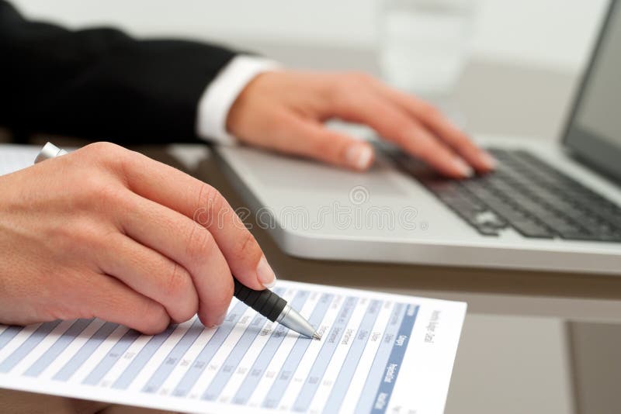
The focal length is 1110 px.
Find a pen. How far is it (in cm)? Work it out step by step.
Pixel: (241, 291)
Edges: (41, 150), (320, 338)
Span in the image = √((320 − 41)² + (338 − 150)²) = 336 px
Actual span ≈ 13.0 cm
Depth = focal length × actual span ÷ span in the image = 1110 × 13.0 ÷ 336 = 42.9 cm
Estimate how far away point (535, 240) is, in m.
0.496
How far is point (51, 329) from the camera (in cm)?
42.0
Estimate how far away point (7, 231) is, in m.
0.423
